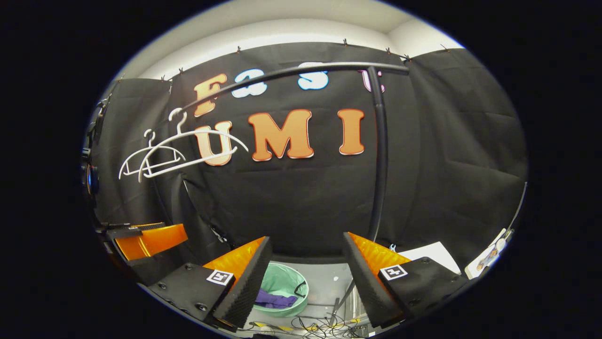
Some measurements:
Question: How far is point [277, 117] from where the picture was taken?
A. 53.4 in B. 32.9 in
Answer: B. 32.9 in

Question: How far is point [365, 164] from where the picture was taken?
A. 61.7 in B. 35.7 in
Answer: B. 35.7 in

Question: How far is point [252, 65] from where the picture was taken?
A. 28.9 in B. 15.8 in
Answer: A. 28.9 in

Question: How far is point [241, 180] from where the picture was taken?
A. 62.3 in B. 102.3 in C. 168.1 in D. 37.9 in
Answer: D. 37.9 in

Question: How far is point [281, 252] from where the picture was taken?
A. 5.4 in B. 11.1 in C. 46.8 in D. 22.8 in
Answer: C. 46.8 in

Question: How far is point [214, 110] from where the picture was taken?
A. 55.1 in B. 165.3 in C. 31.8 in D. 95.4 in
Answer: C. 31.8 in

